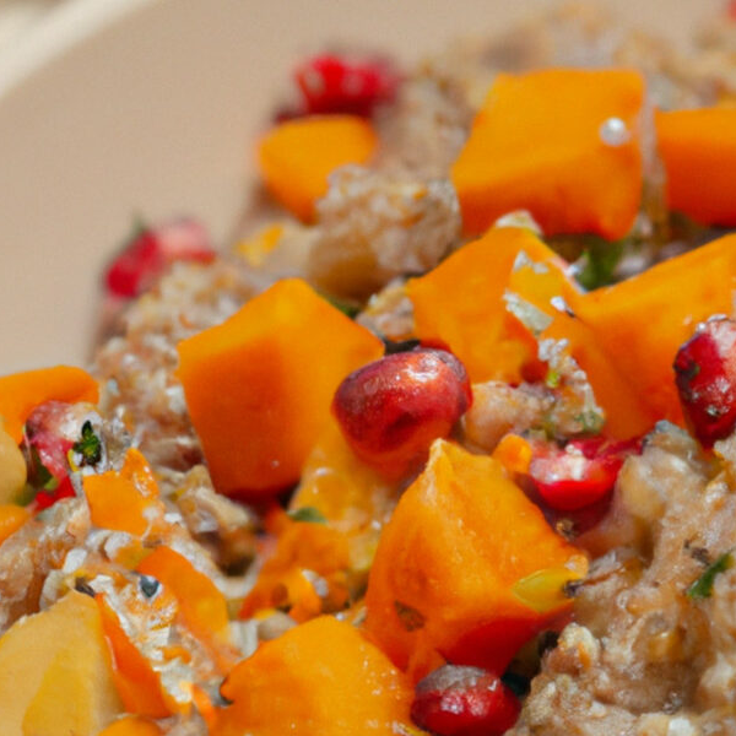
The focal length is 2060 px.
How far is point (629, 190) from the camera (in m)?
0.163
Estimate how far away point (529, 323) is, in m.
0.153
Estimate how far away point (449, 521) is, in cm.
13.9
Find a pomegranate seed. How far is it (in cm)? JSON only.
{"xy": [400, 405], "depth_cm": 14.6}
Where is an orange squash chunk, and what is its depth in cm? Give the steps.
Position in the image: (465, 567)
Opposite edges: (418, 678), (503, 470)
Size in the image = sqrt((503 - 418)^2 + (678 - 470)^2) = 225 px
Actual size: about 1.5 cm
Distance from the camera = focal length * actual size / size in the image = 2060 * 1.5 / 225 = 13.7 cm
